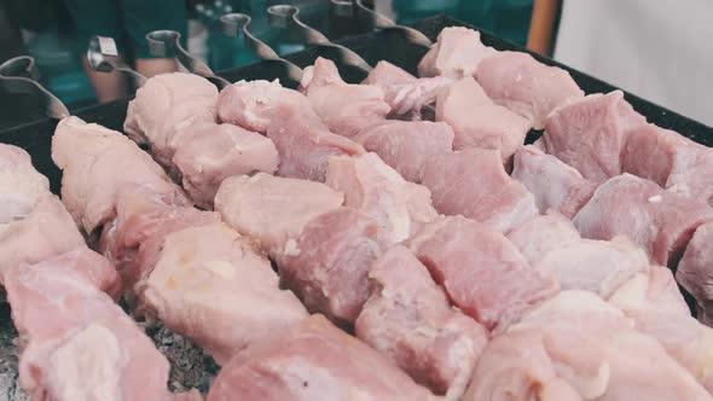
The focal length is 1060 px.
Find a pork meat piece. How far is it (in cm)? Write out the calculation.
Position in the image: (218, 291)
Edge pixels: (156, 262), (293, 324)
Apparent size = √((293 - 156)² + (324 - 262)²) = 150 px
Physical size ≈ 6.8 cm
Distance = focal length × physical size / apparent size = 1060 × 6.8 / 150 = 48.1 cm
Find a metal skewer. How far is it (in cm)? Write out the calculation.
Position in the image: (312, 35)
Edge pixels: (267, 7), (370, 70)
Apparent size = √((370 - 267)² + (70 - 7)²) = 121 px
Physical size ≈ 8.1 cm
Distance = focal length × physical size / apparent size = 1060 × 8.1 / 121 = 71.0 cm
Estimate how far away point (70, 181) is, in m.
0.567
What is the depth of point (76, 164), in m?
0.567
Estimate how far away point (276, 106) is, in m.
0.592
